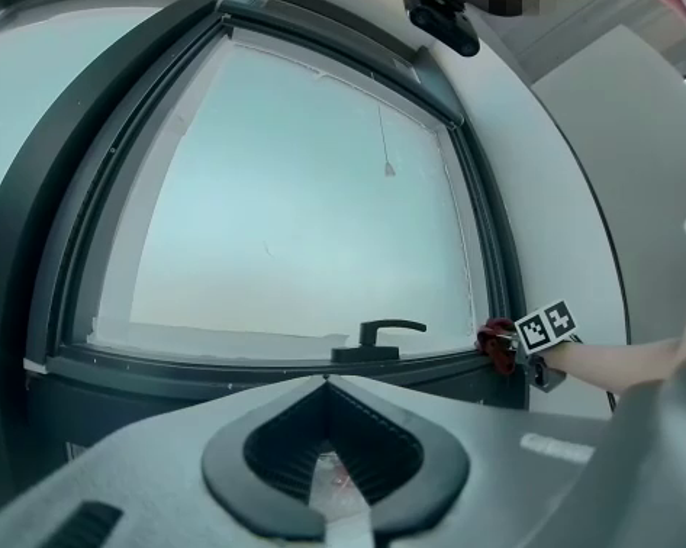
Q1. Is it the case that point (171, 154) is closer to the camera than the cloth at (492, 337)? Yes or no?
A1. Yes

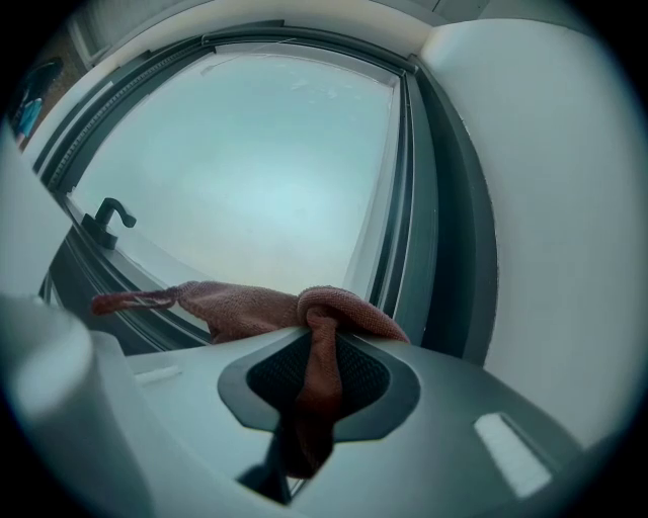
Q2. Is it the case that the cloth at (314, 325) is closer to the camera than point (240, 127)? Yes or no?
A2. Yes

